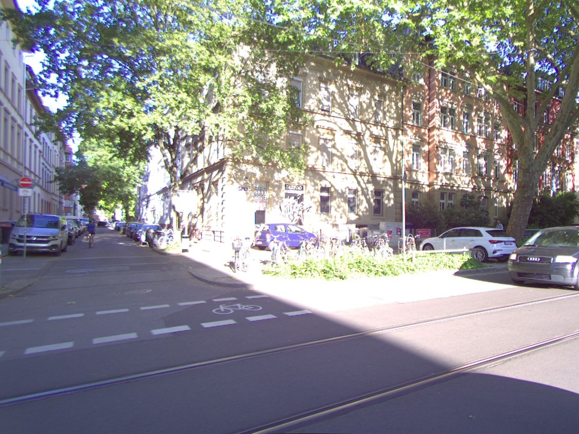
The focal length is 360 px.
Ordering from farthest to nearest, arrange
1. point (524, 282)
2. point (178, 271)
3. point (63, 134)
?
point (63, 134) → point (178, 271) → point (524, 282)

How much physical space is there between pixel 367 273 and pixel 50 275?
9.32 meters

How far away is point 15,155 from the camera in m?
29.3

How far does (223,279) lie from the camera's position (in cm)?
1023

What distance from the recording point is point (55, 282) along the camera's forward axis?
10036 millimetres

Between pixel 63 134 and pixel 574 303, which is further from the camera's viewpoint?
pixel 63 134

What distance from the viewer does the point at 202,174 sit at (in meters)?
25.8

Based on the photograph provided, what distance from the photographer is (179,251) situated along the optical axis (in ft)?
56.5

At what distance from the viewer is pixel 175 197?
17.4 metres

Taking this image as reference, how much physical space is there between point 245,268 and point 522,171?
13163mm

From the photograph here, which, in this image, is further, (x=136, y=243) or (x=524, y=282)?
(x=136, y=243)

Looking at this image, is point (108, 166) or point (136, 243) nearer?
point (136, 243)

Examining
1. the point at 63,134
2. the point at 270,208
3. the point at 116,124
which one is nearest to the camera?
the point at 116,124

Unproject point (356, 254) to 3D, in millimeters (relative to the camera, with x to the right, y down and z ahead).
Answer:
(2226, 1199, 11614)

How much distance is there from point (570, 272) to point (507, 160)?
104ft

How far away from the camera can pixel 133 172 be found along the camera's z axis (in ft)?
146

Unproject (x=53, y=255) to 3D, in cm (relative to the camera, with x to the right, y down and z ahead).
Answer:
(-1104, 172, 1741)

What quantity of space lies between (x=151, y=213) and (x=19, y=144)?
72.6 ft

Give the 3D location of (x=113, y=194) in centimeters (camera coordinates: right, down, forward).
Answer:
(-2109, -265, 4419)

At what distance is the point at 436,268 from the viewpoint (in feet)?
37.9

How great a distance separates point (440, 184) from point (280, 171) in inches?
574

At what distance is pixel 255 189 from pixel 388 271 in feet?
44.6

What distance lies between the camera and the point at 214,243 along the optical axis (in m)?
22.8
